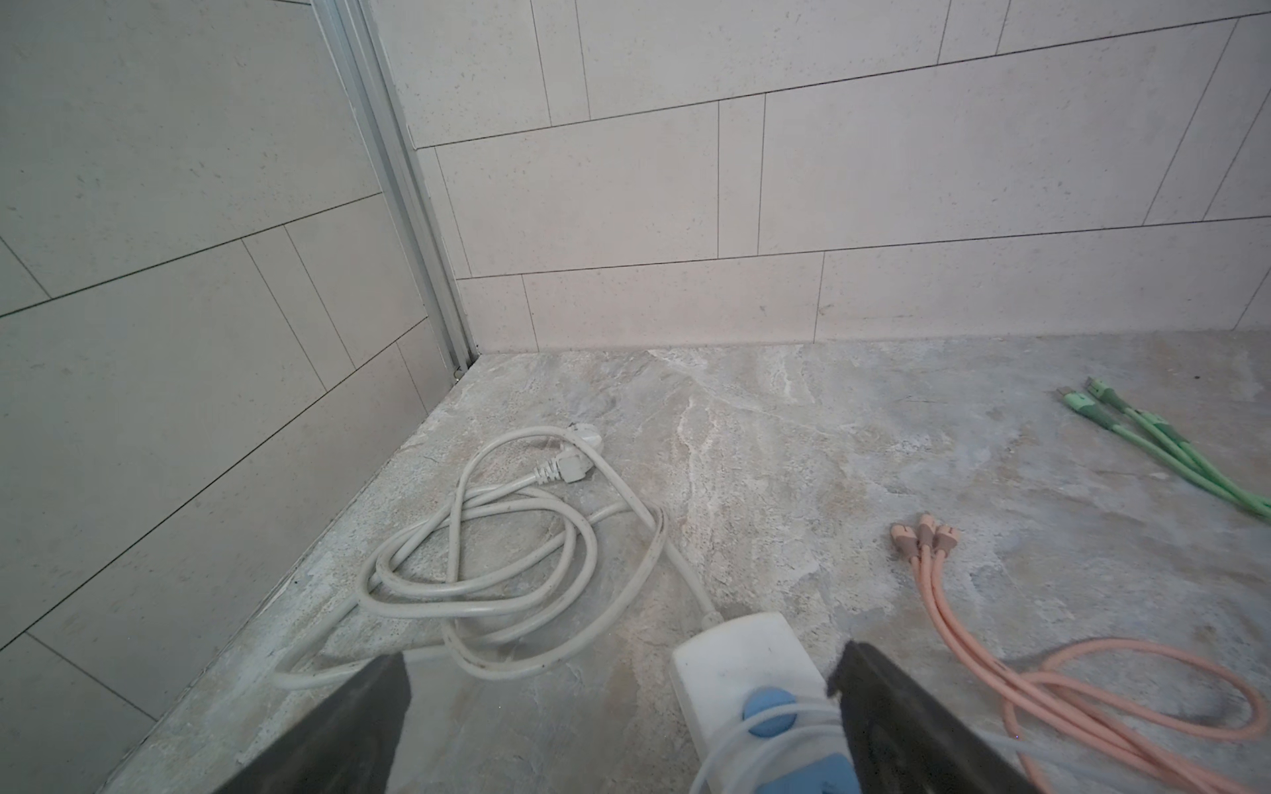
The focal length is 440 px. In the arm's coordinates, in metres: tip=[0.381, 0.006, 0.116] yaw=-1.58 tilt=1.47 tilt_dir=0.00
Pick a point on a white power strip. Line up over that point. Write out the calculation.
White power strip: at (743, 657)
Spot straight below the gripper: below the picture
Offset right in the picture: about 0.042 m
Offset up in the picture: about 0.046 m
Picture right, in the arm's axes = (cos(yaw), sin(yaw)) = (cos(-1.58), sin(-1.58)) = (-0.009, -1.000)
Picture up, in the arm's axes = (-sin(yaw), cos(yaw)) = (1.000, -0.009)
Move = offset right * picture right + offset up * picture up = 0.042 * (-0.009, -1.000) + 0.046 * (1.000, -0.009) = (0.046, -0.042) m
New position = tip + move = (0.381, 0.006) + (0.046, -0.042) = (0.427, -0.036) m
Length of the move = sqrt(0.046^2 + (-0.042)^2) = 0.062 m
Already lined up (within 0.02 m)? 0.062 >= 0.02, so no
